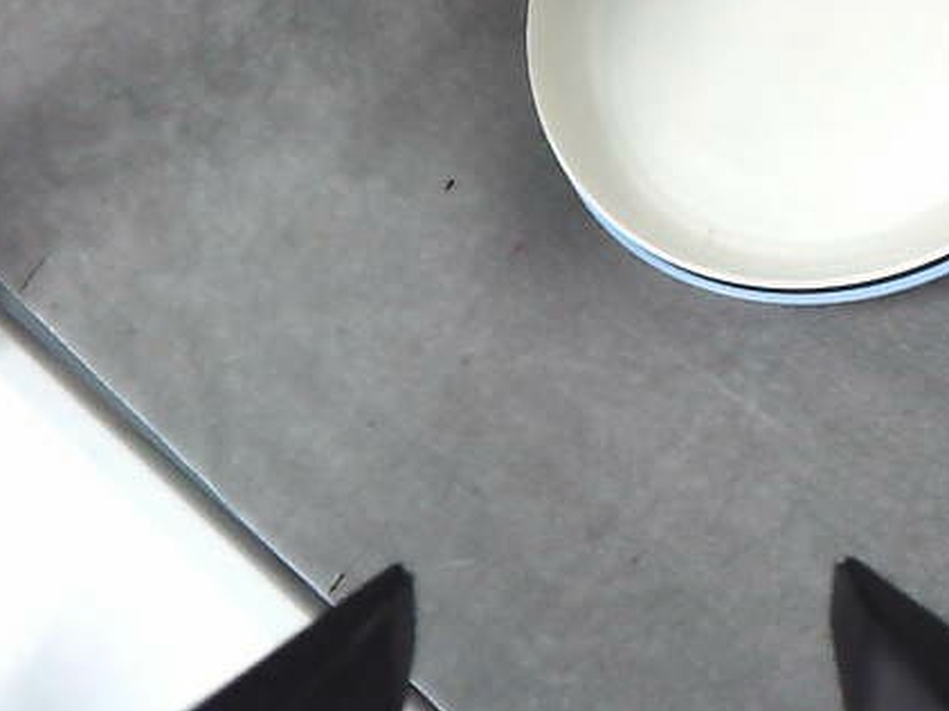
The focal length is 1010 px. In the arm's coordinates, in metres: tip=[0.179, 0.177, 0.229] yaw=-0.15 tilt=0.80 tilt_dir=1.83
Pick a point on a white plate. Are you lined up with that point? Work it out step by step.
White plate: at (828, 41)
Where the gripper would land, going straight down: (872, 672)
Gap right in the image ≈ 0.003 m
Gap up in the image ≈ 0.211 m
Image right, in the arm's axes = (cos(yaw), sin(yaw)) = (cos(-0.15), sin(-0.15)) = (0.989, -0.149)
Image up, in the arm's axes = (-sin(yaw), cos(yaw)) = (0.149, 0.989)
Move = gap right * image right + gap up * image up = 0.003 * (0.989, -0.149) + 0.211 * (0.149, 0.989) = (0.034, 0.208) m
New position = tip + move = (0.179, 0.177) + (0.034, 0.208) = (0.213, 0.385) m
Length of the move = sqrt(0.034^2 + 0.208^2) = 0.211 m
Lined up (within 0.02 m)? 0.211 >= 0.02, so no
